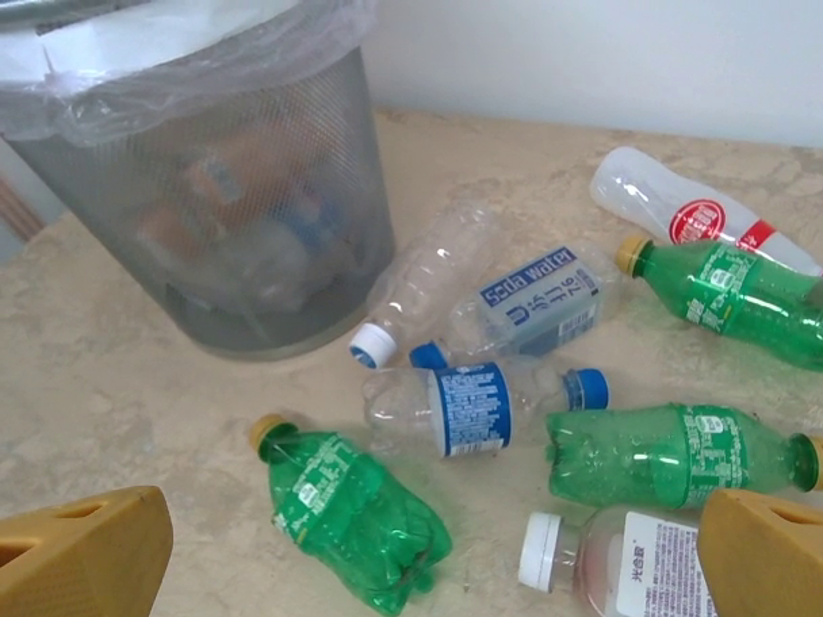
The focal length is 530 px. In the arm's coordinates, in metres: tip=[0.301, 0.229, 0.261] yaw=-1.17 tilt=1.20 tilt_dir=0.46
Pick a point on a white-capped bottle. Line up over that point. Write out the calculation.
White-capped bottle: pixel (623, 575)
Spot straight below the gripper: below the picture
Gap right in the picture ≈ 0.067 m
Gap up in the picture ≈ 0.045 m
Picture right, in the arm's axes = (cos(yaw), sin(yaw)) = (cos(-1.17), sin(-1.17)) = (0.390, -0.921)
Picture up, in the arm's axes = (-sin(yaw), cos(yaw)) = (0.921, 0.390)
Move = gap right × picture right + gap up × picture up = 0.067 × (0.390, -0.921) + 0.045 × (0.921, 0.390) = (0.068, -0.044) m
Goal = tip + move = (0.301, 0.229) + (0.068, -0.044) = (0.369, 0.185) m
Distance to move = √(0.068² + (-0.044)²) = 0.081 m
Already lined up (within 0.02 m)? 0.081 ≥ 0.02, so no
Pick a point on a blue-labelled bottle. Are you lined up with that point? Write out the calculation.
Blue-labelled bottle: pixel (467, 406)
Spot straight below the gripper: below the picture
Gap right in the picture ≈ -0.007 m
Gap up in the picture ≈ 0.138 m
Picture right, in the arm's axes = (cos(yaw), sin(yaw)) = (cos(-1.17), sin(-1.17)) = (0.390, -0.921)
Picture up, in the arm's axes = (-sin(yaw), cos(yaw)) = (0.921, 0.390)
Move = gap right × picture right + gap up × picture up = -0.007 × (0.390, -0.921) + 0.138 × (0.921, 0.390) = (0.124, 0.060) m
Goal = tip + move = (0.301, 0.229) + (0.124, 0.060) = (0.425, 0.289) m
Distance to move = √(0.124² + 0.060²) = 0.138 m
Lined up (within 0.02 m)? 0.138 ≥ 0.02, so no
